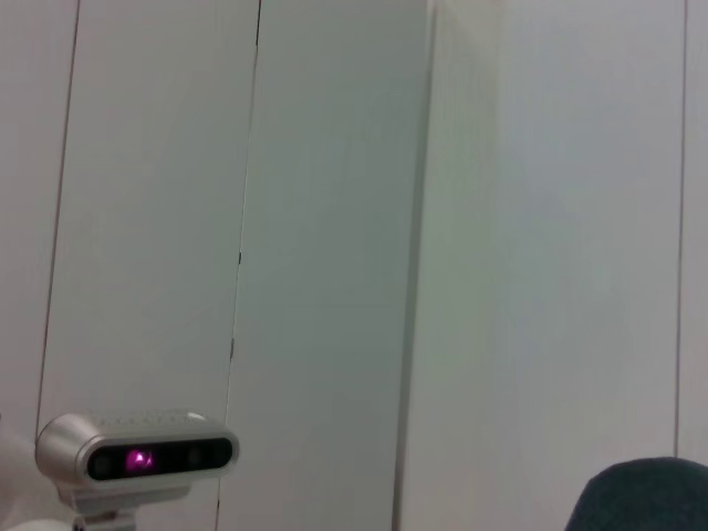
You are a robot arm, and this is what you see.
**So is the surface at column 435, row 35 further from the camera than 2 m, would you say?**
nope

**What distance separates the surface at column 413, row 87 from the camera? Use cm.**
136.1 cm

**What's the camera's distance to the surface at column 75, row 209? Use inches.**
51.9 in

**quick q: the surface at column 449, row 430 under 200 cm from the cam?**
yep

